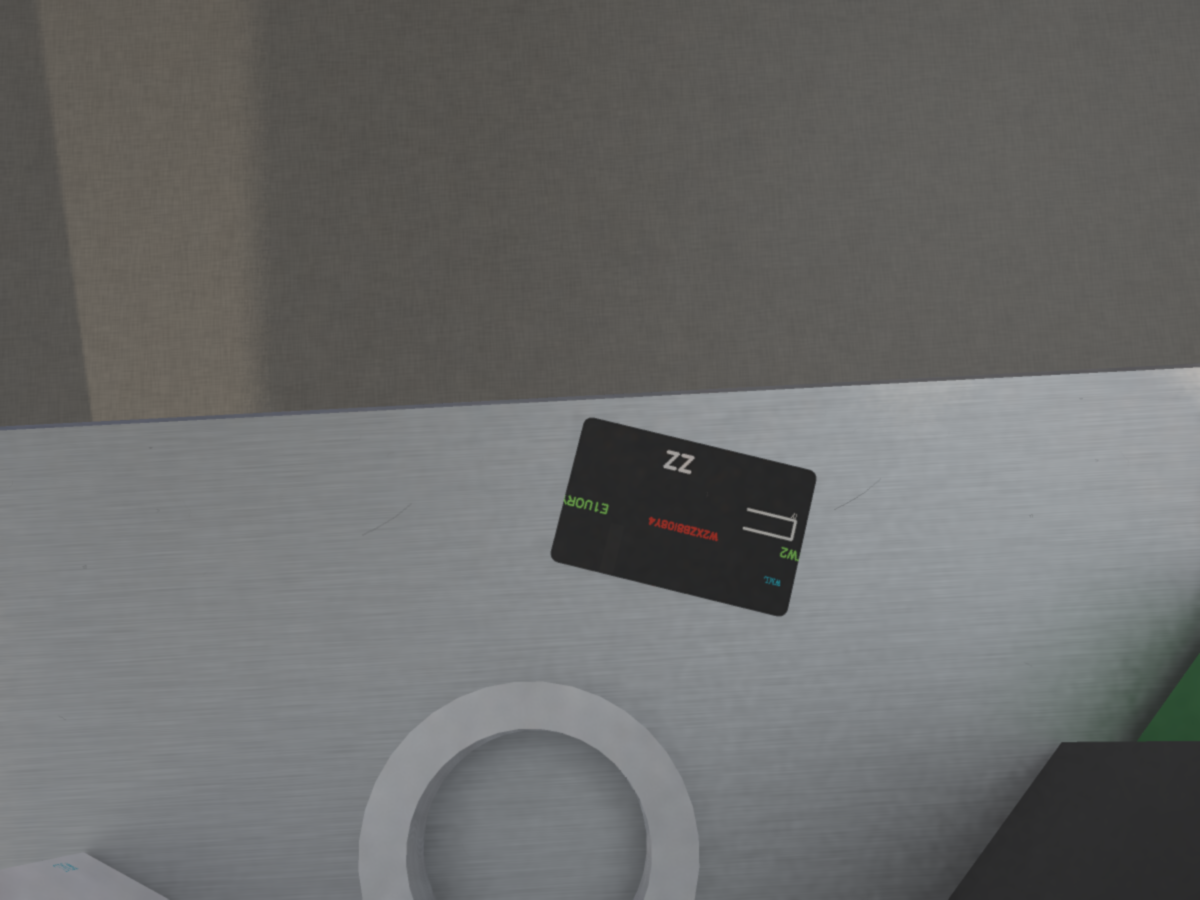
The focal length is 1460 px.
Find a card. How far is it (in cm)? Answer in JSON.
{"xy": [684, 516], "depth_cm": 51.9}
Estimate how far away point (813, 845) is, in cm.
49.7
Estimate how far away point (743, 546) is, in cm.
51.7
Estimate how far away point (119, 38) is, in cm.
152.9
